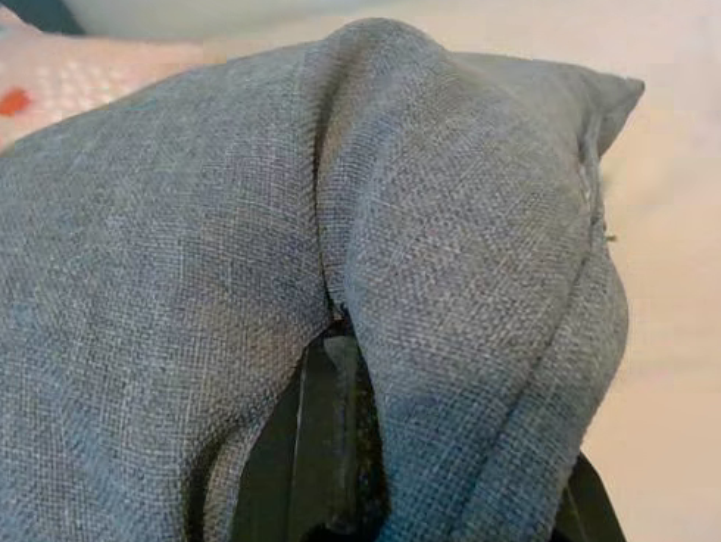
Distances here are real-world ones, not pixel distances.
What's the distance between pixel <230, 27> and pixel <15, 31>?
30.3 centimetres.

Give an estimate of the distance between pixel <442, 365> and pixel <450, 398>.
0.4 centimetres.

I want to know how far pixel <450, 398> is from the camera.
6.7 centimetres.

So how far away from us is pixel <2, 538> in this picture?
8.5 centimetres.

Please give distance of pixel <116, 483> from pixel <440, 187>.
6.2 centimetres.

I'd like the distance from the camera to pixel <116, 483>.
8.1 centimetres.

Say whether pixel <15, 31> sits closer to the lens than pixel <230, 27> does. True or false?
True.

